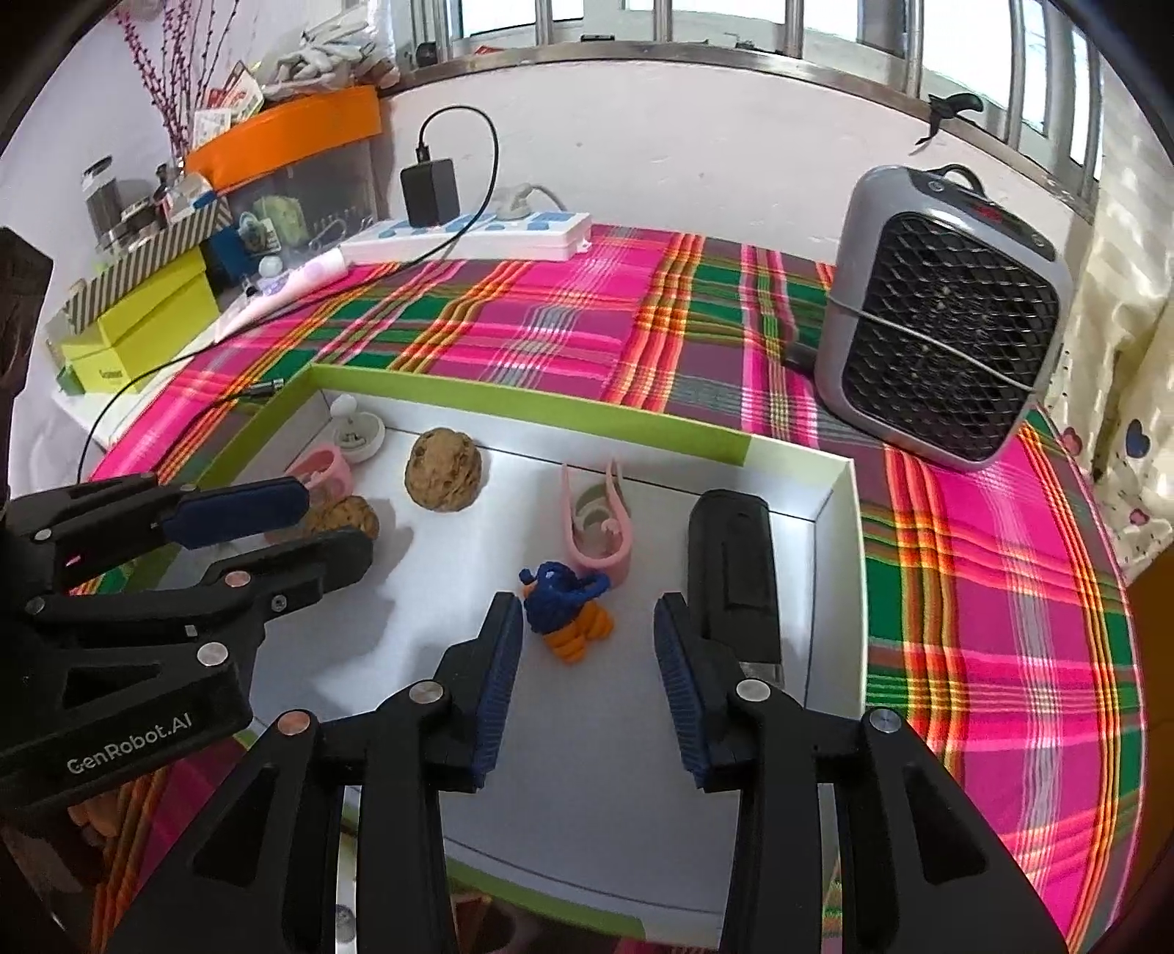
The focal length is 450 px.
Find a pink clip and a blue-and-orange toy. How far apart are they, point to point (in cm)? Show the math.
Pink clip: pixel (596, 525), depth ≈ 14.6 cm
Blue-and-orange toy: pixel (564, 614), depth ≈ 12.6 cm
Offset across the image ≈ 2.6 cm
Depth offset = 14.6 - 12.6 = 2.0 cm
Total distance = sqrt(offset across the image^2 + depth offset^2) = sqrt(2.6^2 + 2.0^2) = 3.3 cm
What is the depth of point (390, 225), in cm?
38.7
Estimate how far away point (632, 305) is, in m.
0.28
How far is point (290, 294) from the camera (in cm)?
32.2
